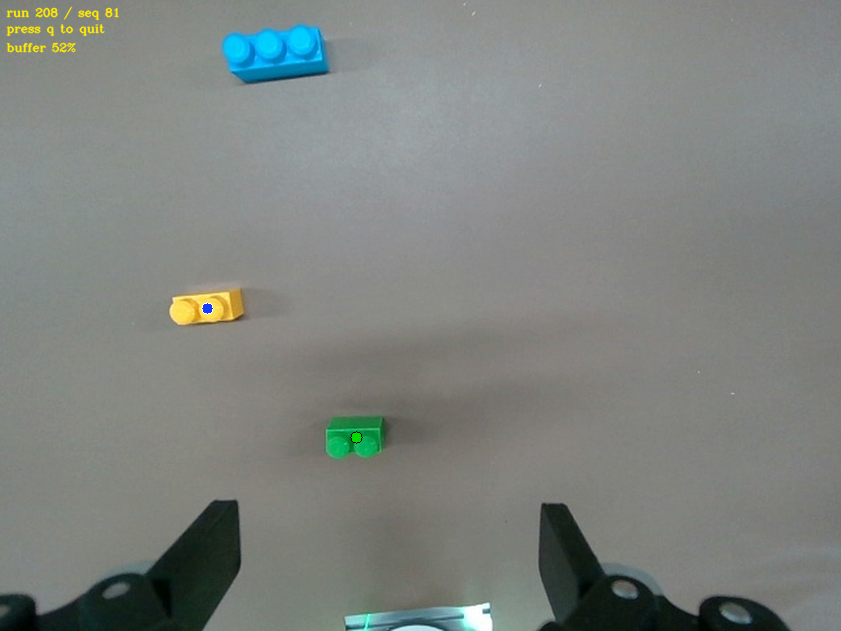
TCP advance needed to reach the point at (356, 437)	404 mm
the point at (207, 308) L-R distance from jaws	Left by 220 mm
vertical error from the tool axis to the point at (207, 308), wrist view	Up by 43 mm
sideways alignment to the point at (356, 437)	Left by 67 mm
